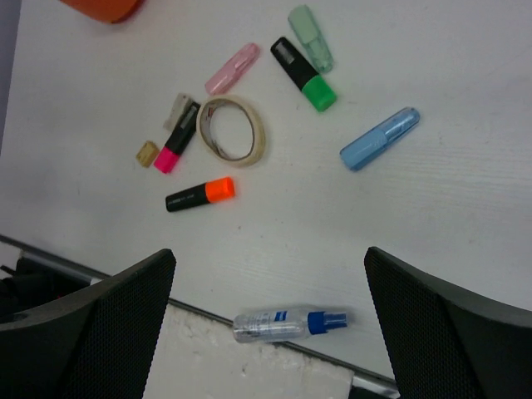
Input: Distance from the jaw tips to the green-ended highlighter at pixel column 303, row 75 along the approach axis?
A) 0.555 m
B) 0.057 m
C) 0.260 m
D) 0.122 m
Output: C
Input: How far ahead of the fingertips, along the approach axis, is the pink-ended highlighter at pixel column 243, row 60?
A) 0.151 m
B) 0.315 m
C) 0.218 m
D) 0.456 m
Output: B
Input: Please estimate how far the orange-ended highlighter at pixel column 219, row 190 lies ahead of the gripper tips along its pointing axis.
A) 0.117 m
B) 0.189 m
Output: B
